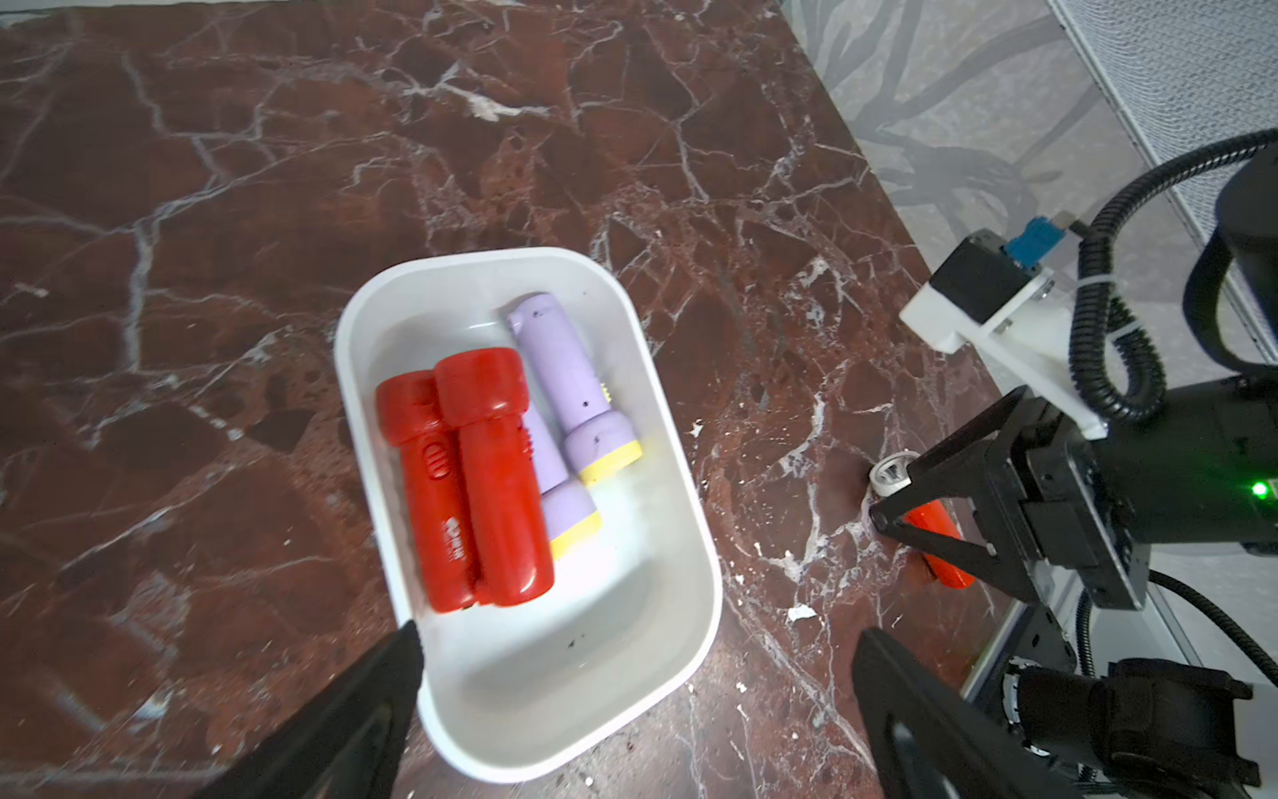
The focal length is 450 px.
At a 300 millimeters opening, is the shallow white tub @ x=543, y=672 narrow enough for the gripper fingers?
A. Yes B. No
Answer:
A.
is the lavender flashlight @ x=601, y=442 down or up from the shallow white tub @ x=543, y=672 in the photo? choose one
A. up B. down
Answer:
A.
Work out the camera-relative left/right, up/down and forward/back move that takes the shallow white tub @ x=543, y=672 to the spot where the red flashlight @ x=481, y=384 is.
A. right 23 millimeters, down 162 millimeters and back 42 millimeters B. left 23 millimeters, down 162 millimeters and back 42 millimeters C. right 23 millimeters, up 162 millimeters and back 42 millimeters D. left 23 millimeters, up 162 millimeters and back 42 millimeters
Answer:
D.
